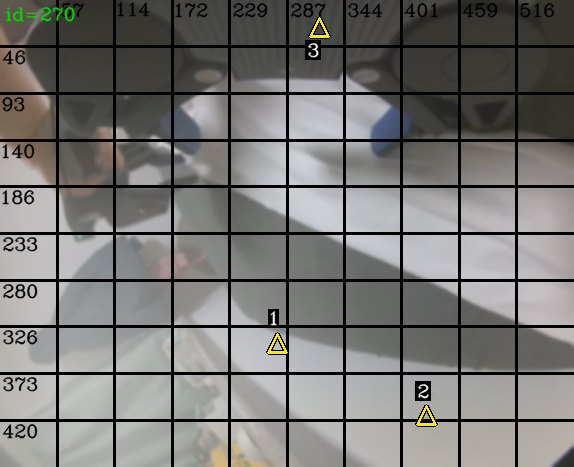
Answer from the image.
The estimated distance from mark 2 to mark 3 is 0.247 m.
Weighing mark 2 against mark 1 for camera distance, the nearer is mark 2.
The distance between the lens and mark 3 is 0.047 m.
